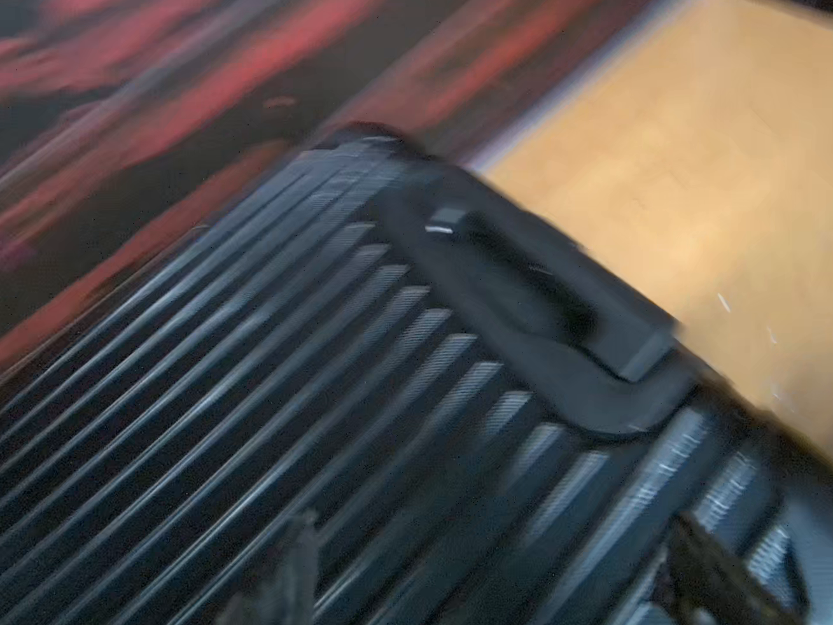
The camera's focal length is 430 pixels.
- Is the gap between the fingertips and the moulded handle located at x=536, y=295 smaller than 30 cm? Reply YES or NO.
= YES
